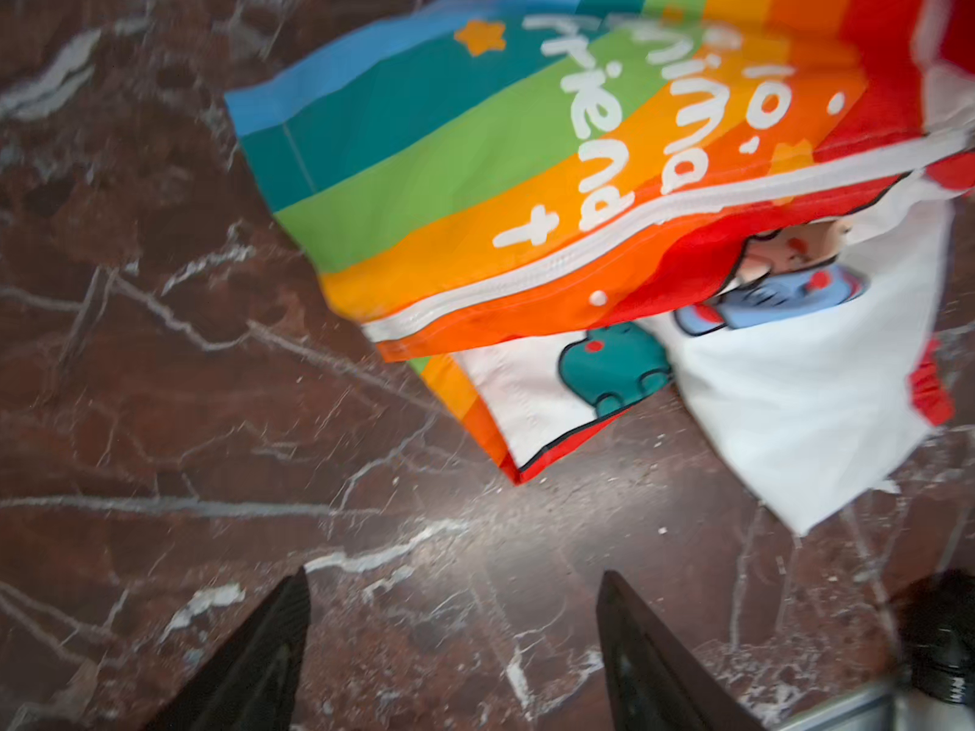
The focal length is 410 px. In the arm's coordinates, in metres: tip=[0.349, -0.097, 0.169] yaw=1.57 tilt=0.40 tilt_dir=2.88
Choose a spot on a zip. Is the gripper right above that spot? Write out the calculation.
Zip: at (897, 158)
Where the gripper would land: (412, 428)
Error right in the image ≈ 0.223 m
Error up in the image ≈ 0.133 m
Image right, in the arm's axes = (cos(yaw), sin(yaw)) = (cos(1.57), sin(1.57)) = (0.001, 1.000)
Image up, in the arm's axes = (-sin(yaw), cos(yaw)) = (-1.000, 0.001)
Move = error right · image right + error up · image up = 0.223 · (0.001, 1.000) + 0.133 · (-1.000, 0.001) = (-0.133, 0.223) m
New position = tip + move = (0.349, -0.097) + (-0.133, 0.223) = (0.216, 0.126) m
Distance to move = √((-0.133)² + 0.223²) = 0.260 m
Lined up (within 0.02 m)? 0.260 ≥ 0.02, so no
